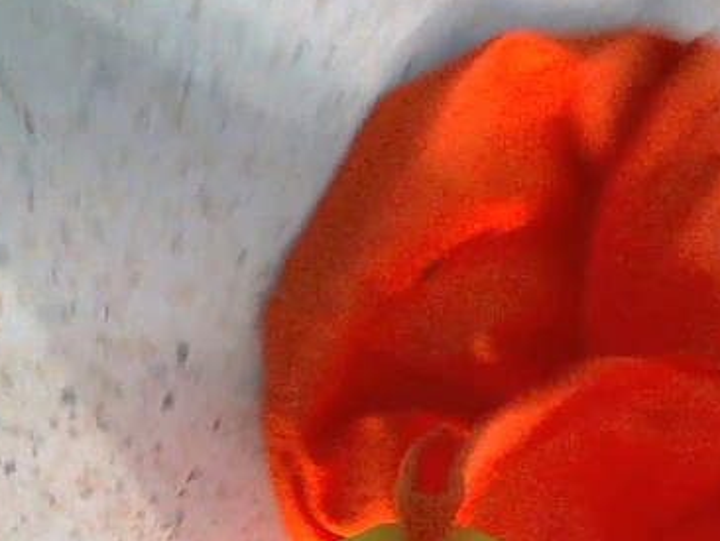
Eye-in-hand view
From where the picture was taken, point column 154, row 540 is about 0.180 m away.
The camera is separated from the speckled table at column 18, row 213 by 0.168 m.
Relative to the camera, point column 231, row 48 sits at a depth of 0.194 m.
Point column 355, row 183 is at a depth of 0.208 m.
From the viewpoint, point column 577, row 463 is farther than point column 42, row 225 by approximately 0.046 m.
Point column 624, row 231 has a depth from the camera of 0.244 m.
